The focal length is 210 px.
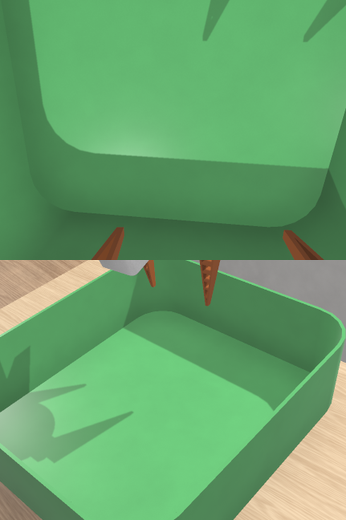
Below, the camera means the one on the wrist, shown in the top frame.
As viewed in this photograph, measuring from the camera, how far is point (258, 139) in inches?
7.16

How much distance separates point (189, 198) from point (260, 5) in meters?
0.169

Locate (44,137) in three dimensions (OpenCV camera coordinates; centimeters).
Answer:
(-11.6, 0.7, 19.2)

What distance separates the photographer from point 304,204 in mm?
198

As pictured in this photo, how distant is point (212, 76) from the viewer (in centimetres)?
16.8

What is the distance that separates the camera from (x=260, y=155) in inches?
7.32

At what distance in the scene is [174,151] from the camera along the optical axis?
18.9cm

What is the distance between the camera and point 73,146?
193 millimetres

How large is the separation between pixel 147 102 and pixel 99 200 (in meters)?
0.109

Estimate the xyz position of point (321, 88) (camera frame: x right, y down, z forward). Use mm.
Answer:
(116, -32, 167)

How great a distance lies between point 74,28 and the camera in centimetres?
16.3

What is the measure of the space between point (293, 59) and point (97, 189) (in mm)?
202

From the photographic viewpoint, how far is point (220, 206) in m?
0.204

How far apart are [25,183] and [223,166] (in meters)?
0.182

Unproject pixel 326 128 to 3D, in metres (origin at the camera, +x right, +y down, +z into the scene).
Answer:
(0.126, -0.001, 0.176)

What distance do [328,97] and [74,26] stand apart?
20.5cm

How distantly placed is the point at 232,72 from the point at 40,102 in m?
0.163

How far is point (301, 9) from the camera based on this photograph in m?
0.151
